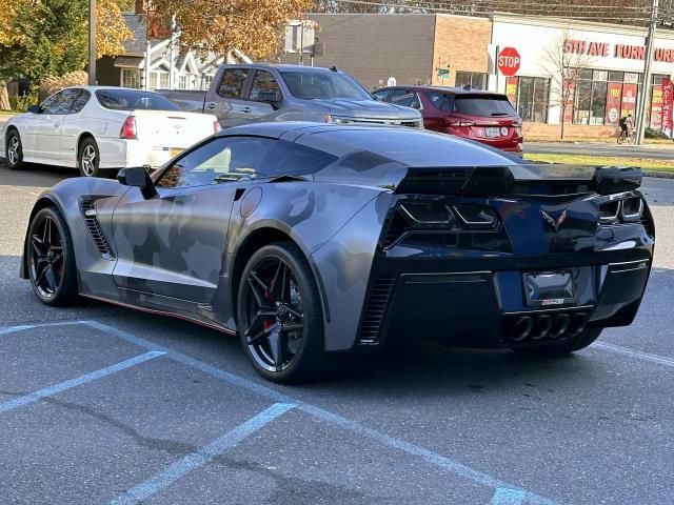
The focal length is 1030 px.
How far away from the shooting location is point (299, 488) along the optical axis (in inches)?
158

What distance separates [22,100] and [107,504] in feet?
154

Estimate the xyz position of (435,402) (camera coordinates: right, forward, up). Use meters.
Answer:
(0.50, 5.27, -0.77)

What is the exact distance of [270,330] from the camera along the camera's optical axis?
18.3 ft

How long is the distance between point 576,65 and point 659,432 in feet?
171

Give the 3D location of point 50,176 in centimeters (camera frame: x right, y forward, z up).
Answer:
(-485, 1738, 129)

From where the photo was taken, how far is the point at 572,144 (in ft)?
146

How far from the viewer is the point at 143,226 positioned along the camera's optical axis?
6555mm

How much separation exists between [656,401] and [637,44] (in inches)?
2278

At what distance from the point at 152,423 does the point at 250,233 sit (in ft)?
4.29

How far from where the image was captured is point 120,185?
692 centimetres

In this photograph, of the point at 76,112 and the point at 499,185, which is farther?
the point at 76,112

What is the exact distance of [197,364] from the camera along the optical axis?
19.2 ft

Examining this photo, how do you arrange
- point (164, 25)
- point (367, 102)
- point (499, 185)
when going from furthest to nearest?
1. point (164, 25)
2. point (367, 102)
3. point (499, 185)

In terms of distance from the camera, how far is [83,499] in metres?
3.86

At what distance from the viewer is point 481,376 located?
584 cm

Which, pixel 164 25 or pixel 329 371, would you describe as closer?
pixel 329 371

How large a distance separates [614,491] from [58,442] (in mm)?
2350

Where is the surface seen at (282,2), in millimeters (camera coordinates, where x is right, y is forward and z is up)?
(-1834, 34781, 8456)

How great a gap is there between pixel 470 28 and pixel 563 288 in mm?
48901

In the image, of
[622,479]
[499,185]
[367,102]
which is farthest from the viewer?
[367,102]

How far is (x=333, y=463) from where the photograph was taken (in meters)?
4.30

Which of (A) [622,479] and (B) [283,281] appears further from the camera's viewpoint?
(B) [283,281]
